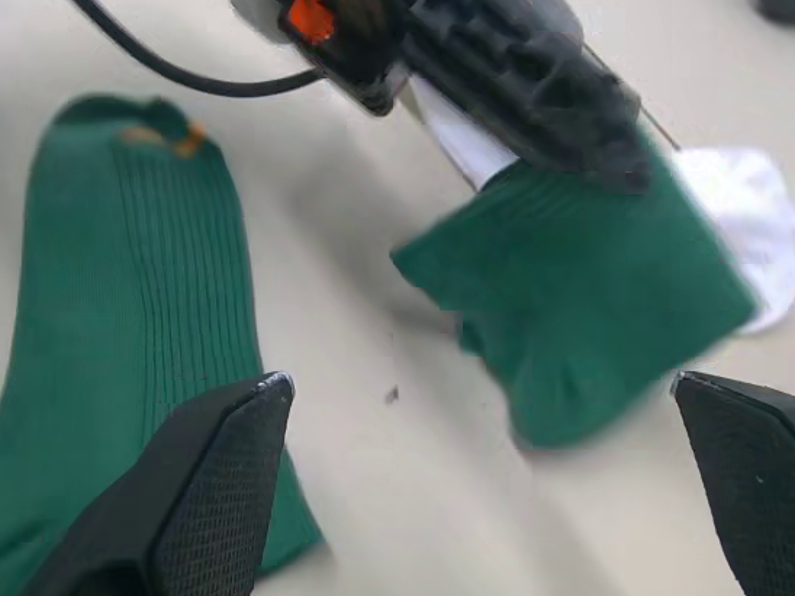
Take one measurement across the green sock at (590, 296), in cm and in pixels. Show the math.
Physical size ≈ 8.0 cm
Opposite edges: (502, 174), (652, 381)
Size in the image = √((652 − 502)² + (381 − 174)²) = 256 px
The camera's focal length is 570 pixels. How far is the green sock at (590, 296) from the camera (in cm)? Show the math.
Distance from the camera = focal length × physical size / size in the image = 570 × 8.0 / 256 = 17.8 cm
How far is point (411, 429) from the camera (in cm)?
20.0
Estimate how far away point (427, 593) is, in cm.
17.3
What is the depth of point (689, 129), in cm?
33.9
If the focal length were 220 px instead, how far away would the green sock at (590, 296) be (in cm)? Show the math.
Distance from the camera = focal length × physical size / size in the image = 220 × 8.0 / 256 = 6.9 cm
